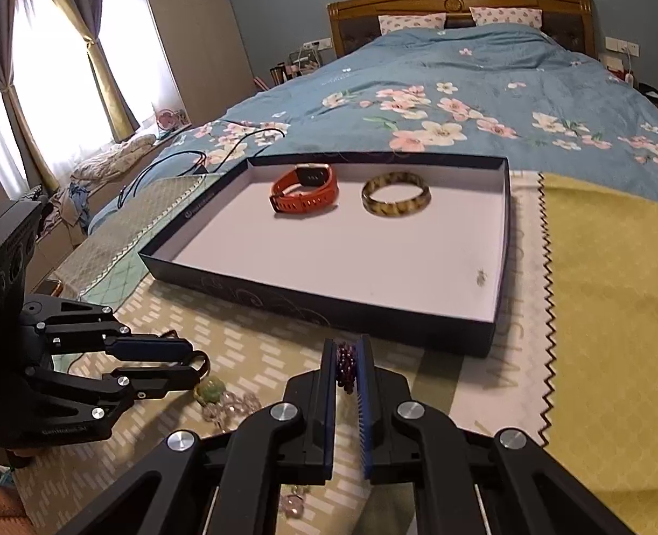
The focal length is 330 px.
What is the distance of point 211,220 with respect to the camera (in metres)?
0.352

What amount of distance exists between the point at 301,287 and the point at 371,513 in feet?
0.518

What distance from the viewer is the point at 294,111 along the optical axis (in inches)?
40.59

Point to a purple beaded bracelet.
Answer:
[347,368]

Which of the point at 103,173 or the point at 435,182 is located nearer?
the point at 435,182

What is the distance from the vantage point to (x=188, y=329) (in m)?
0.234

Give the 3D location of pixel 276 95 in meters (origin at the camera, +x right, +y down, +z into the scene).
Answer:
(-0.223, -0.709, 1.228)

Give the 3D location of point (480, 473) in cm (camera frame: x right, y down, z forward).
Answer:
(3.6, 5.0, 6.3)

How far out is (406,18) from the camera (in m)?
1.592

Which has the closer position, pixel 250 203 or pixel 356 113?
pixel 250 203

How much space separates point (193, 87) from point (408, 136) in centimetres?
235.5

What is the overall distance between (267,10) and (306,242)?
2851 mm

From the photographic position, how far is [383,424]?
0.077 metres

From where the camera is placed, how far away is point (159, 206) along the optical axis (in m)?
0.435

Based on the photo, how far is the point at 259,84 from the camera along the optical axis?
8.656 feet

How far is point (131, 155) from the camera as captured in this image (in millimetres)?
1903

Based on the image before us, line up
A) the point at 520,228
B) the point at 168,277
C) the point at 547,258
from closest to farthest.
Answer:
the point at 547,258 → the point at 520,228 → the point at 168,277

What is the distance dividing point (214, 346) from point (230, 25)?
3.070 meters
